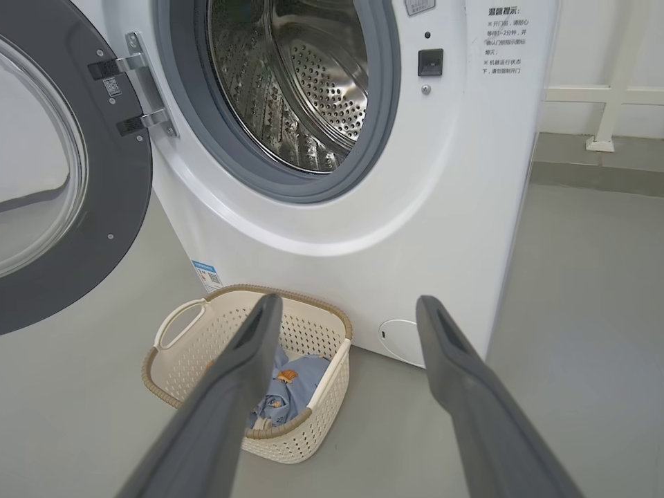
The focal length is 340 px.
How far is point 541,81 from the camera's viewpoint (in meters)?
0.256

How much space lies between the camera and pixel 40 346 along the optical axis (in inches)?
29.66

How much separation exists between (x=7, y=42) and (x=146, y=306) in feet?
1.930

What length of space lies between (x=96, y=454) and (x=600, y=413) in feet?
2.496

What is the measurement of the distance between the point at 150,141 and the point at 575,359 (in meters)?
0.736

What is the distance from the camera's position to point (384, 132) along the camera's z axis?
35.9 centimetres

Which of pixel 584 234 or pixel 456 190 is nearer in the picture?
pixel 456 190

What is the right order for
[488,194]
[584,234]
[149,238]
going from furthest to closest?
[149,238]
[584,234]
[488,194]

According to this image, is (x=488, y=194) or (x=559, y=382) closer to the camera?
(x=488, y=194)

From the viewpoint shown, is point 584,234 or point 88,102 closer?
point 88,102

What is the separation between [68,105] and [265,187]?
25.1 centimetres

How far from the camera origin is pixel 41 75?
37.2cm

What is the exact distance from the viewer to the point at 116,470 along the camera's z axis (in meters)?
0.507

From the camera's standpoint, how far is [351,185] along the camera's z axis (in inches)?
16.94

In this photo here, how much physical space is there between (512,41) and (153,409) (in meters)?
0.698

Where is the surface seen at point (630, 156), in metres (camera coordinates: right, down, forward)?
(0.803, -0.249, 0.887)

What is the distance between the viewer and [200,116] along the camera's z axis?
1.569 ft

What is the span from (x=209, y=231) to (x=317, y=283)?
220 mm

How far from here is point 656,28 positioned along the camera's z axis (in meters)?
0.770

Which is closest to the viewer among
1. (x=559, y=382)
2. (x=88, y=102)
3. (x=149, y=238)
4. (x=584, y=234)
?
(x=88, y=102)

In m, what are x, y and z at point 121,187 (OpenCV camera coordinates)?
(-0.290, -0.084, 0.471)

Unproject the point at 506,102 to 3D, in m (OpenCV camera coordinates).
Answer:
(0.142, -0.120, 0.274)

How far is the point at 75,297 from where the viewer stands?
1.566 ft
